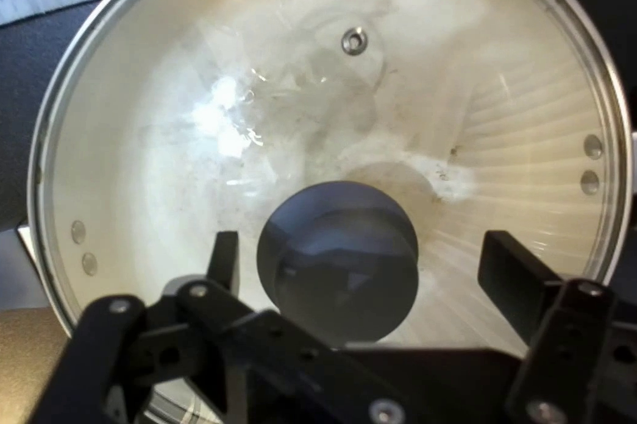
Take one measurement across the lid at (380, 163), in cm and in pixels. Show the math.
Actual size ≈ 26.1 cm
Edge pixels: (33, 151), (628, 173)
Apparent size = √((628 − 33)² + (173 − 151)²) = 595 px
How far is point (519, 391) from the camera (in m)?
0.074
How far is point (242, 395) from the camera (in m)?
0.098
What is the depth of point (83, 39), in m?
0.175
